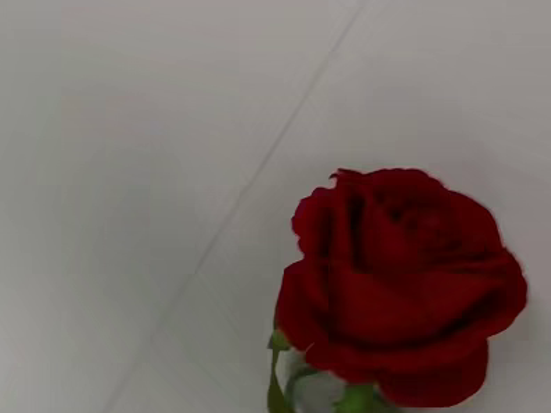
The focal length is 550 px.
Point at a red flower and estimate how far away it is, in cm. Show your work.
Position in the image: (415, 288)
Edges: (299, 238), (504, 329)
Size in the image = sqrt((504 - 299)^2 + (329 - 238)^2) = 224 px
Actual size ≈ 7.4 cm
Distance = focal length * actual size / size in the image = 550 * 7.4 / 224 = 18.2 cm
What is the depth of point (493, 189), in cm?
22.1
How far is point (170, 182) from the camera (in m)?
0.318
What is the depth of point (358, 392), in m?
0.236
